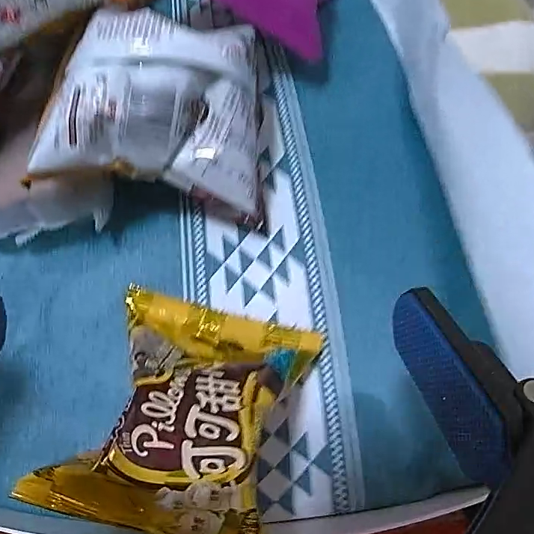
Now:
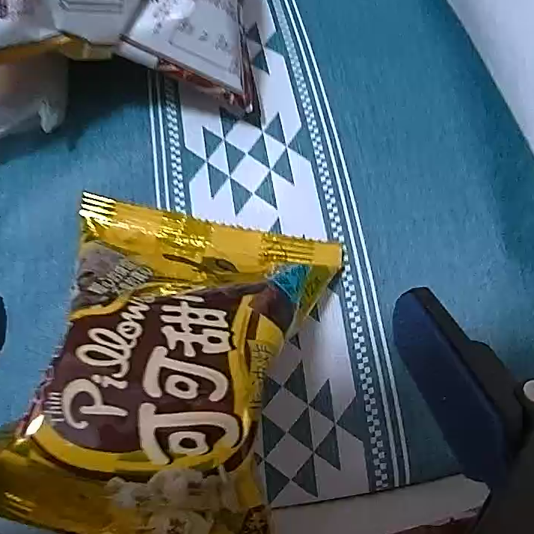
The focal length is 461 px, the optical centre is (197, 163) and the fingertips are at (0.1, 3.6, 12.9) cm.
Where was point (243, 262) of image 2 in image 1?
[249, 345]
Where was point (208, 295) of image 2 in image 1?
[226, 370]
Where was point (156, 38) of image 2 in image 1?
[192, 170]
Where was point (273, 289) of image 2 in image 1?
[270, 367]
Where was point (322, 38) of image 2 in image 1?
[322, 162]
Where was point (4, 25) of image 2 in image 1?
[73, 152]
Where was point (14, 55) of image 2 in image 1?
[78, 173]
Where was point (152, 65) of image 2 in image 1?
[186, 190]
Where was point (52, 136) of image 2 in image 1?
[101, 233]
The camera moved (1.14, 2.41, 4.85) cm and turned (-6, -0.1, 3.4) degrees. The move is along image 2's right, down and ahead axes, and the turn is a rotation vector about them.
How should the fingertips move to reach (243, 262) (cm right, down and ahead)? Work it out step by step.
Match in image 1: (249, 345)
Lens distortion: too large to triangulate
Depth by eye ≈ 13.3 cm
Right of the camera = (x − centre x) × depth ÷ focal length = (243 − 197) × 13.3 ÷ 461 = 1.3 cm
Down from the camera = (y − centre y) × depth ÷ focal length = (262 − 163) × 13.3 ÷ 461 = 2.9 cm
Offset = (right, down, depth) − fingertips = (1.3, 2.9, 13.3) − (0.1, 3.6, 12.9) = (1.2, -0.7, 0.4) cm
If I closed now, would that point be between the fingertips? maybe
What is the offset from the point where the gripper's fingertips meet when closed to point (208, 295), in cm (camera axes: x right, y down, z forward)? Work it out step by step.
Match in image 1: (226, 370)
Lens distortion: too large to triangulate
Depth by eye ≈ 10.9 cm
Right of the camera = (x − centre x) × depth ÷ focal length = (208 − 197) × 10.9 ÷ 461 = 0.3 cm
Down from the camera = (y − centre y) × depth ÷ focal length = (295 − 163) × 10.9 ÷ 461 = 3.1 cm
Offset = (right, down, depth) − fingertips = (0.3, 3.1, 10.9) − (0.1, 3.6, 12.9) = (0.2, -0.5, -2.0) cm
If I closed now, would that point be between the fingertips? yes
